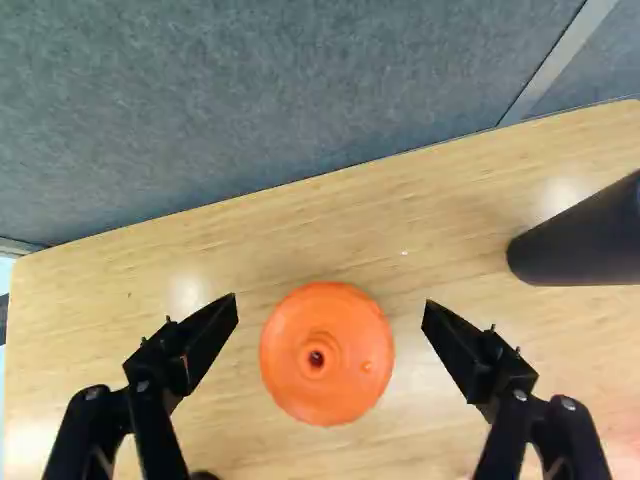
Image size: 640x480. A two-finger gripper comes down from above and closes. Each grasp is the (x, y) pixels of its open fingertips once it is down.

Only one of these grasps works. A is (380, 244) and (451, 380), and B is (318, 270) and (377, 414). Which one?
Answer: B

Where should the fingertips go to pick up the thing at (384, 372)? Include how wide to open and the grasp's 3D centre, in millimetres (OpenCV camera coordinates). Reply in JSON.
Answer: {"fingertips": [[272, 297], [393, 402]], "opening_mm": 90, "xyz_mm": [0, 56, 138]}

